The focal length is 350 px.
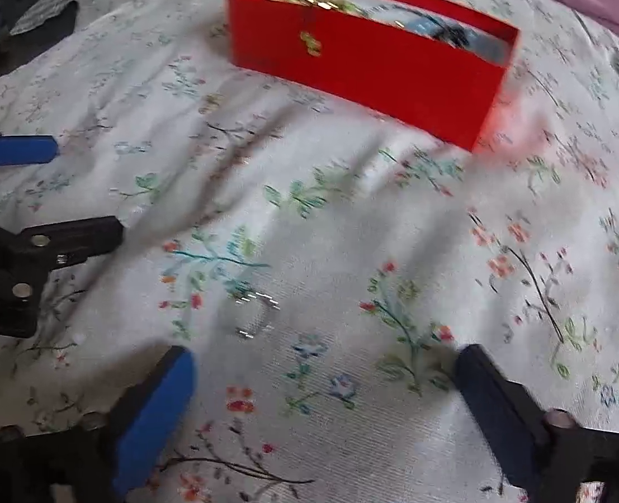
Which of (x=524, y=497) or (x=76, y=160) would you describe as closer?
(x=524, y=497)

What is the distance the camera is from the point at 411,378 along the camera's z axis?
0.341 ft

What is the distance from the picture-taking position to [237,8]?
0.592 feet

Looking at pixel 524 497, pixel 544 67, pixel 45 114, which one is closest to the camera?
pixel 524 497

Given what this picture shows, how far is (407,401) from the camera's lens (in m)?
0.099

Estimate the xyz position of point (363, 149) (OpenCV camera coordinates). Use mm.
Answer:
(27, -51, 166)

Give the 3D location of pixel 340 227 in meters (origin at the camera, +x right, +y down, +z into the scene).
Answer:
(0.013, -0.010, 0.143)

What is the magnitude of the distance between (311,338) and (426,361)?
0.040m

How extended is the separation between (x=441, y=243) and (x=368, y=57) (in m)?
0.110

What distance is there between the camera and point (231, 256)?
0.135 meters

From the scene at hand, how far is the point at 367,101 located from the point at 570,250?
0.139m

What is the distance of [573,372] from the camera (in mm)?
99

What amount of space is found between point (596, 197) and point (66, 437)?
0.836 feet

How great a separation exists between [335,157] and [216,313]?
92mm

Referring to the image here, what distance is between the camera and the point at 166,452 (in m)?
0.090

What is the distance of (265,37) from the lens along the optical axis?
0.189 m

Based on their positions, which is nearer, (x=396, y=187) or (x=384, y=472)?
(x=384, y=472)

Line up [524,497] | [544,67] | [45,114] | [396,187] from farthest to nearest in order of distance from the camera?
[544,67] > [45,114] > [396,187] > [524,497]

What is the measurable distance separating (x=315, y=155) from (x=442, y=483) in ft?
0.483

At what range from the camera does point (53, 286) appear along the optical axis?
0.122m

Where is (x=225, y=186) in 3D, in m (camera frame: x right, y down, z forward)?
(-0.039, -0.030, 0.152)

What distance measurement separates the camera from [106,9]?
1.437 ft

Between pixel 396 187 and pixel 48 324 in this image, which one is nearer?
pixel 48 324
